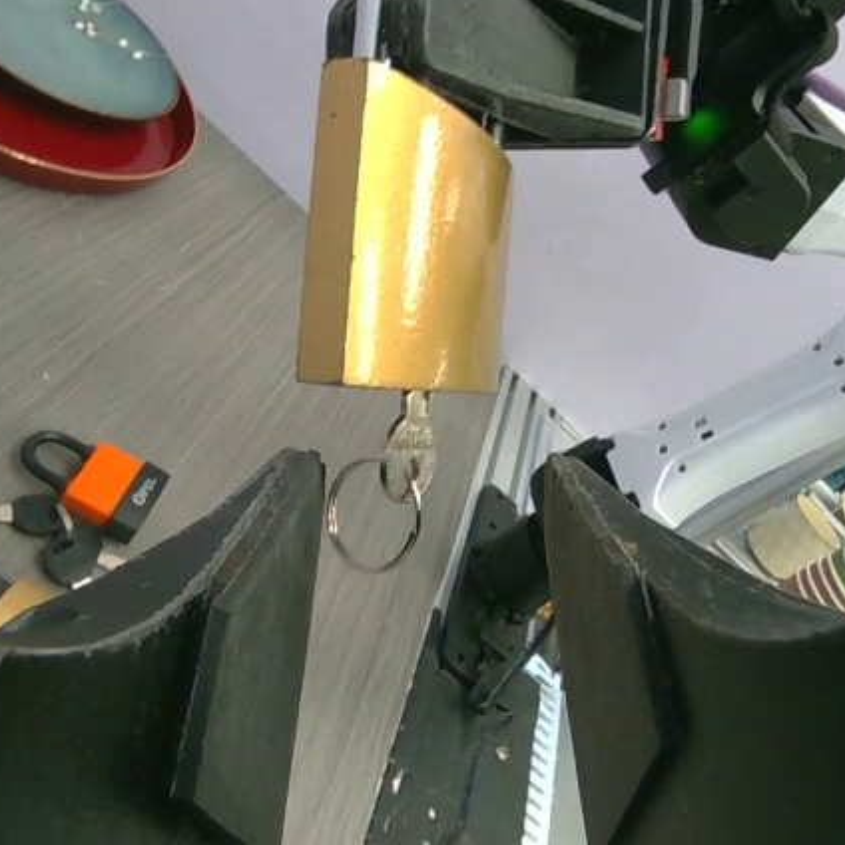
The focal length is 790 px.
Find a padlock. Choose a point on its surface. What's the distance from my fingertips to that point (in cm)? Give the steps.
Where the fingertips would meet: at (432, 467), depth ≈ 14.9 cm
Padlock: at (405, 230), depth ≈ 12.4 cm
Ahead = object depth − fingertip depth = 12.4 − 14.9 = -2.5 cm
Right of the fingertips ≈ -0.4 cm
Down from the fingertips ≈ -4.1 cm
Distance = √(ahead² + right² + down²) = √((-2.5)² + (-0.4)² + (-4.1)²) = 4.8 cm
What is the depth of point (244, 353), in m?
0.577
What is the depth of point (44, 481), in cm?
39.8
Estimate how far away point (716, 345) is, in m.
0.813
